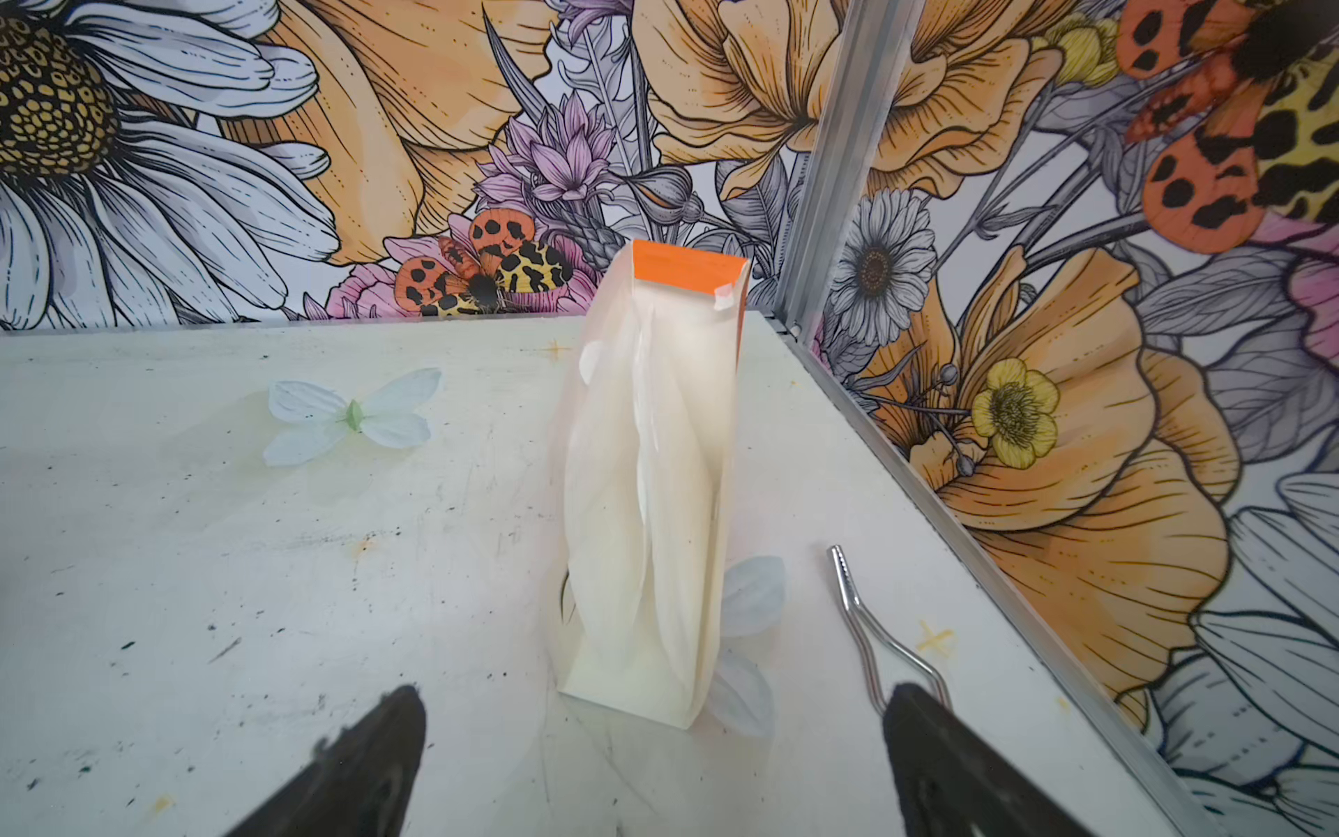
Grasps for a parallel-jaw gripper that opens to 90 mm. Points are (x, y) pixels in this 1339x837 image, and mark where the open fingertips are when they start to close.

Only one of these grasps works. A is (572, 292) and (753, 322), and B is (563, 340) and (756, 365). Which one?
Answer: B

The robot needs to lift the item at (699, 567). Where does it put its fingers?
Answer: [[535, 414], [753, 440]]

